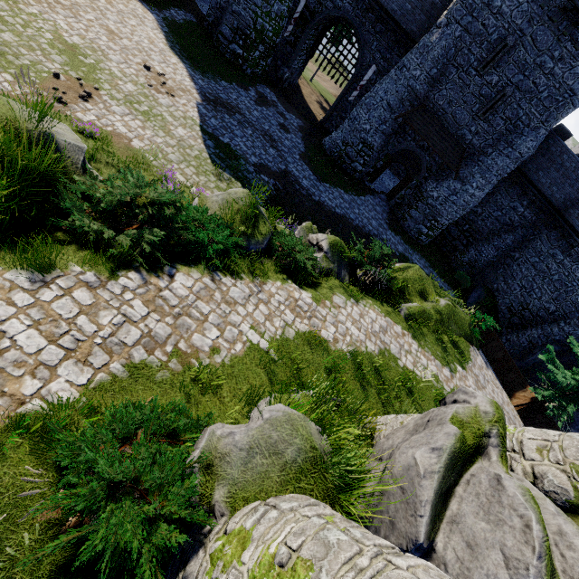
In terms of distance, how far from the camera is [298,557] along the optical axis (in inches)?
111

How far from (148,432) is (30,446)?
125cm

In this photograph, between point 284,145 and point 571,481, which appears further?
point 284,145

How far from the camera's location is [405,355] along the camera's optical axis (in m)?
10.5

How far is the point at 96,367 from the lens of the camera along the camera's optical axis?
177 inches

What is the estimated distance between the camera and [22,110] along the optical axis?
5199 millimetres

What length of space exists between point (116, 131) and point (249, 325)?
32.1ft

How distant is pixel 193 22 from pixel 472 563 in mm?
30478

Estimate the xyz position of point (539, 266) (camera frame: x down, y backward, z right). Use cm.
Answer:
(-176, -2208, 1908)

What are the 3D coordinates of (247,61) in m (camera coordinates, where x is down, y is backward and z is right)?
(-17.21, -21.81, -3.17)

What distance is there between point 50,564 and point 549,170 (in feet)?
98.8

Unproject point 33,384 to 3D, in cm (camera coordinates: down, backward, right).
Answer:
(128, -391, -345)

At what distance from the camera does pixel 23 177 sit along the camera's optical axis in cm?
506

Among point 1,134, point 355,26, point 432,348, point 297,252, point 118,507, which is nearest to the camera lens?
point 118,507

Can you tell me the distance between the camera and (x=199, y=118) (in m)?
14.7

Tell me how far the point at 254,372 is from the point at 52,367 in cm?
350

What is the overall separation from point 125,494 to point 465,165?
25775 millimetres

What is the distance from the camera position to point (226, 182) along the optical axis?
13.3 m

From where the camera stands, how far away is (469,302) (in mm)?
23531

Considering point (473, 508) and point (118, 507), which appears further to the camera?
point (473, 508)

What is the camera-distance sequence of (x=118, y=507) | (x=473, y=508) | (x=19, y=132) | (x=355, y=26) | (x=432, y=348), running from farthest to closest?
(x=355, y=26), (x=432, y=348), (x=19, y=132), (x=473, y=508), (x=118, y=507)

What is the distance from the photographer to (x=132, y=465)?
341 centimetres

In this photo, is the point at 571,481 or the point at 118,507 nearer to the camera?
the point at 118,507
